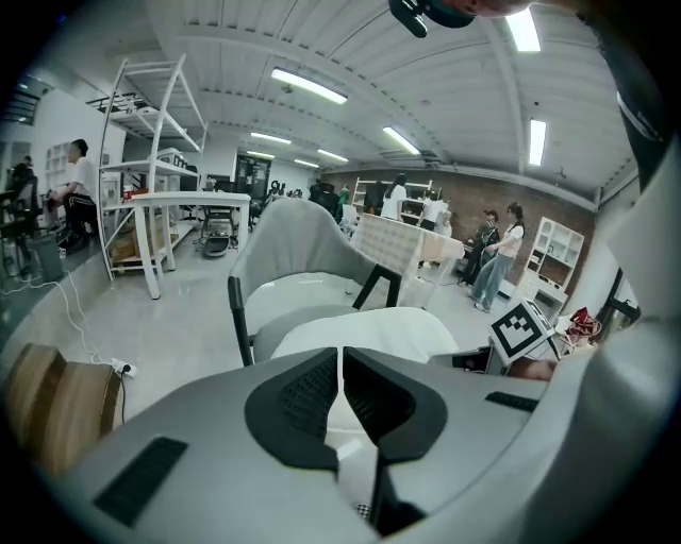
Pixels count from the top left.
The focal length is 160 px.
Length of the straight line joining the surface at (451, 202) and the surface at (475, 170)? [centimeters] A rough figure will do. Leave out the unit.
103
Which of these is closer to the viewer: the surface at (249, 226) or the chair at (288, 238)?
chair at (288, 238)
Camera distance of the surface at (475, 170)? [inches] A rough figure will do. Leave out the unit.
114
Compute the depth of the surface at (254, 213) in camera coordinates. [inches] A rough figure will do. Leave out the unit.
118
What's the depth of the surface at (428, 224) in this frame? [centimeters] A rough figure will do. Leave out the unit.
285
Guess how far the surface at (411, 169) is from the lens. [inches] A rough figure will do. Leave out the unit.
173
